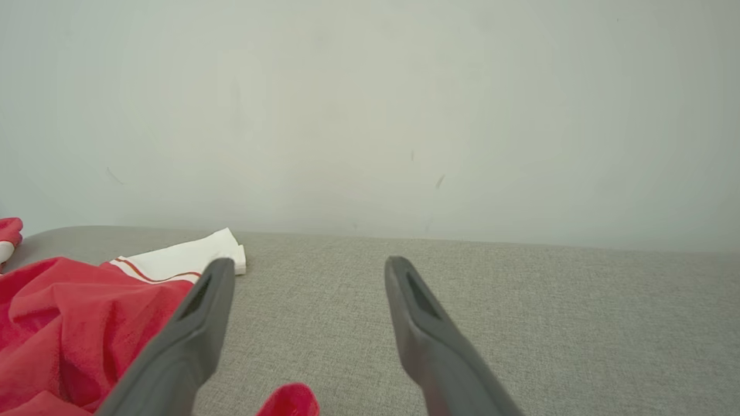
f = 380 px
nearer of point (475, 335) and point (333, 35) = Point (475, 335)
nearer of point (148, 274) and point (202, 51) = Point (148, 274)
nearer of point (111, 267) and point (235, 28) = Point (111, 267)
